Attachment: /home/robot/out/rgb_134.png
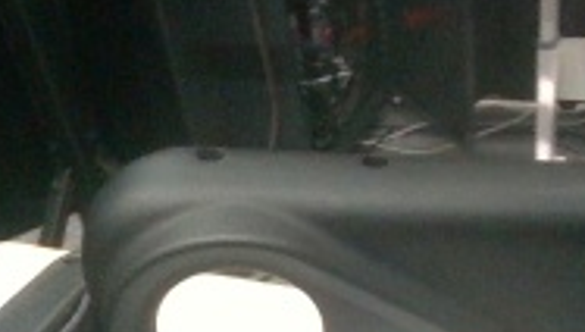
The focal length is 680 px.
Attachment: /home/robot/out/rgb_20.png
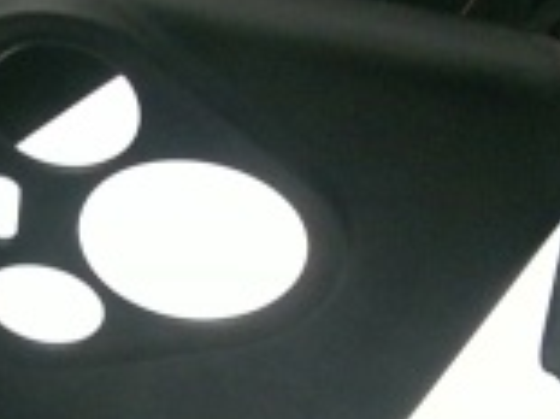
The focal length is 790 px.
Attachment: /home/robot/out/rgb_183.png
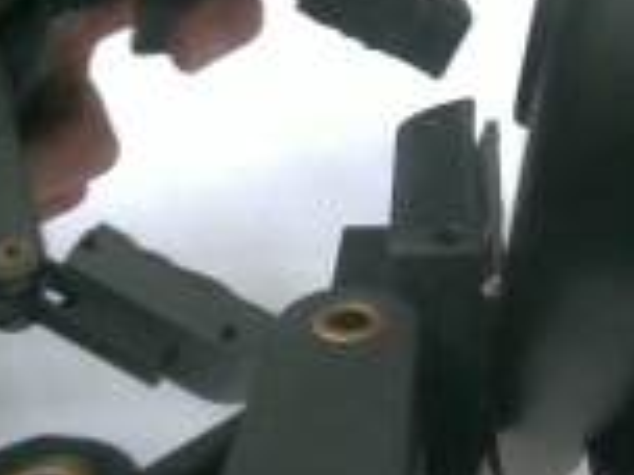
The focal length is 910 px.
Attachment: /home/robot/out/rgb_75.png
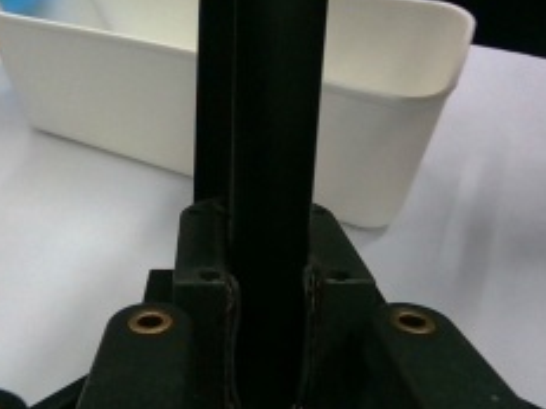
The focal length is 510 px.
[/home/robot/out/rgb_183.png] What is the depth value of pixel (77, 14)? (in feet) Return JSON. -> {"estimate_ft": 0.7}
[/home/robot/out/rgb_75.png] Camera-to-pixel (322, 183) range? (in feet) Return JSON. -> {"estimate_ft": 0.9}
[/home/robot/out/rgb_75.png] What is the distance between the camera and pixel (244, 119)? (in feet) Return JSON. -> {"estimate_ft": 0.2}
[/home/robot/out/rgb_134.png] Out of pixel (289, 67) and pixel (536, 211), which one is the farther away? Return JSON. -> {"estimate": "pixel (289, 67)"}
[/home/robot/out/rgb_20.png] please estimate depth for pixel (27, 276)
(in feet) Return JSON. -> {"estimate_ft": 0.4}
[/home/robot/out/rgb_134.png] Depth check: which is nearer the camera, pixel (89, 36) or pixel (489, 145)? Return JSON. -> {"estimate": "pixel (89, 36)"}
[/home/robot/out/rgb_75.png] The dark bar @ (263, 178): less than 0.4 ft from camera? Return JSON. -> {"estimate": true}
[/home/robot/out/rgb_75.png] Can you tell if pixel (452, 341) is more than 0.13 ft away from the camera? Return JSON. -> {"estimate": true}
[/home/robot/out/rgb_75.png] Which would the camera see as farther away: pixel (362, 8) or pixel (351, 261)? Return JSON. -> {"estimate": "pixel (362, 8)"}
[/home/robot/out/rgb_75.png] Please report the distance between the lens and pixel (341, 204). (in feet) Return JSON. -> {"estimate_ft": 1.0}
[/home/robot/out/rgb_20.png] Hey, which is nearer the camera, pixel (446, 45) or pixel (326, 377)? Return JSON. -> {"estimate": "pixel (446, 45)"}
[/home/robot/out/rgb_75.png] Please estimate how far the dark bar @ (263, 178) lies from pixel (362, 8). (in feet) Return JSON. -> {"estimate_ft": 0.9}
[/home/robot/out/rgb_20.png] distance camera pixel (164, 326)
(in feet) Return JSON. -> {"estimate_ft": 0.4}
